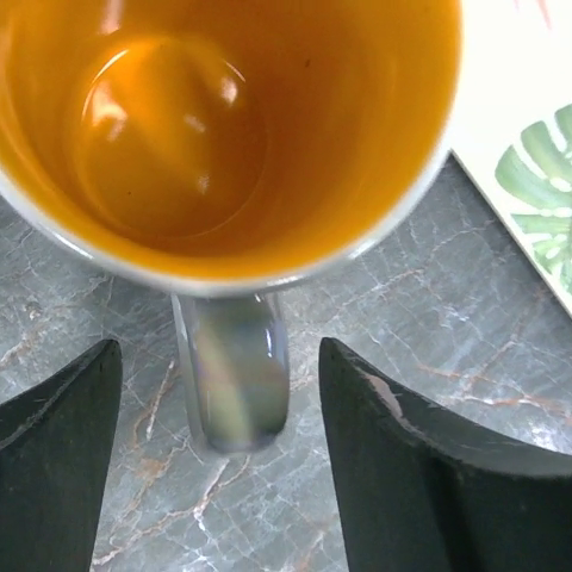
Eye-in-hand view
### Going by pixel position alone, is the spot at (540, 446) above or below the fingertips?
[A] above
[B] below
[B]

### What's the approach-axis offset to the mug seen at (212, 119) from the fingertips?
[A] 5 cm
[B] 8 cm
[B]

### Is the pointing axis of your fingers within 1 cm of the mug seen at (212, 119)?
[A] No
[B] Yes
[A]

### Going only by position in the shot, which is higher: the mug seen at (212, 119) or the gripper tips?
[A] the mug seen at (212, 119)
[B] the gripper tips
[A]

